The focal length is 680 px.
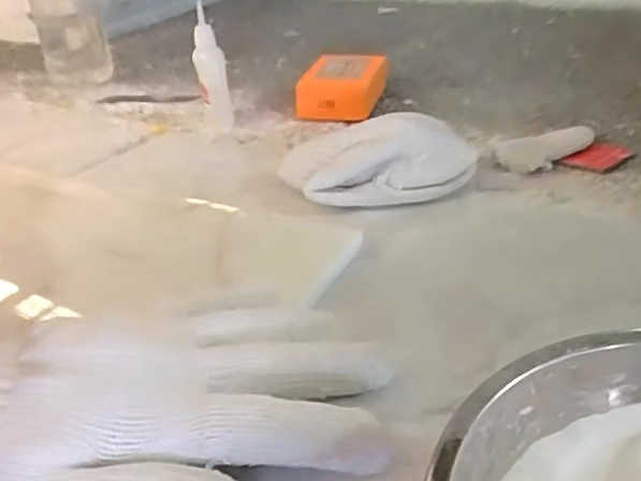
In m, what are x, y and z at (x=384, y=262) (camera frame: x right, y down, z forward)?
(0.033, 0.011, 0.350)

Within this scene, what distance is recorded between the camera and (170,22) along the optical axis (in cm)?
93.8

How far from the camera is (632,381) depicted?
211 millimetres

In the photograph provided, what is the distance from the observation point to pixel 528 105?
1.818 ft

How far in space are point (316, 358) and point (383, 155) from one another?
164 millimetres

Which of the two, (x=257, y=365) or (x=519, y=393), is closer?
(x=519, y=393)

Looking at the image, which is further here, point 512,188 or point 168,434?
point 512,188

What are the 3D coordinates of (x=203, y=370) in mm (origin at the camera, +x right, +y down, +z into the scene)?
(-43, 48, 247)

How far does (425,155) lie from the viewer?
1.276 feet

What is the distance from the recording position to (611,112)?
52.5 cm

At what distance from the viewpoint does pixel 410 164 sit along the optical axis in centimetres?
39.0

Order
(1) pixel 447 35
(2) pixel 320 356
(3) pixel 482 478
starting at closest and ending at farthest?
(3) pixel 482 478
(2) pixel 320 356
(1) pixel 447 35

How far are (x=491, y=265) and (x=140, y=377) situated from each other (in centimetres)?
18.8

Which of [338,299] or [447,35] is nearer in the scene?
[338,299]

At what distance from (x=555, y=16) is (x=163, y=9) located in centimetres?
51.3

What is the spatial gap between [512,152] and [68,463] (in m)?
0.34

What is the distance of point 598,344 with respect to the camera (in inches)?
8.20

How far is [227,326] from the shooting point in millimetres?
268

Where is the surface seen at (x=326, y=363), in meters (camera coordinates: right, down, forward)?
(0.002, 0.048, 0.261)

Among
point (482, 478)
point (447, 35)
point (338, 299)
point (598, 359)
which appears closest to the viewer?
point (482, 478)

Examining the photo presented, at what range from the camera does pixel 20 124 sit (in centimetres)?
58.9

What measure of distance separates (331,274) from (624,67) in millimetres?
414

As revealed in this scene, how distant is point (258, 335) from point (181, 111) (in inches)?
14.82
